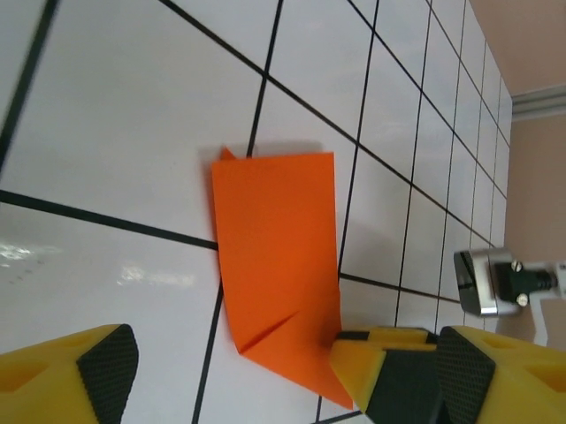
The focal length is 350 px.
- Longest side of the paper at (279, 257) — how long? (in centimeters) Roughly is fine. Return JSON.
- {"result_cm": 13}
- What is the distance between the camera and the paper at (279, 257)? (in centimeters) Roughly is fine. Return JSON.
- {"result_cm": 20}
